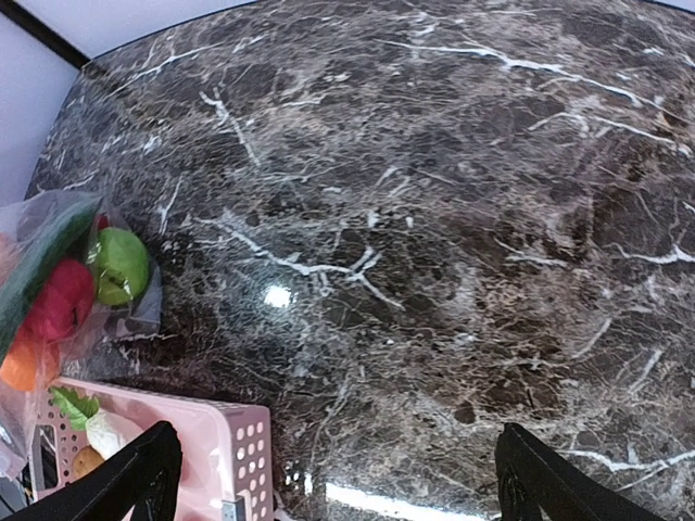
If the gripper were to line up with the green ball @ (122, 254), would it shift left or right?
left
